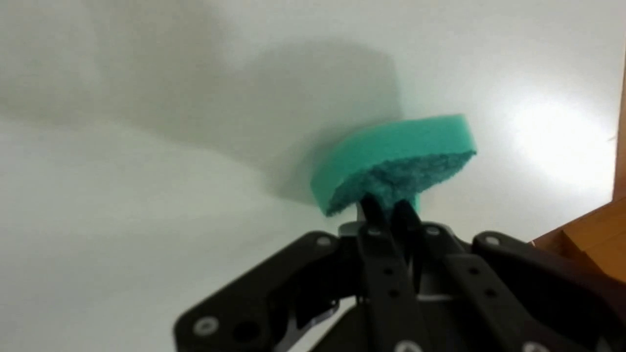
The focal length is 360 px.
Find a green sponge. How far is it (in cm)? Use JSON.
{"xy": [401, 141], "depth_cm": 13.3}
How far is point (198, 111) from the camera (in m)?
0.13
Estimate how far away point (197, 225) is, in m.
0.17
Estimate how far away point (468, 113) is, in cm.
16.6
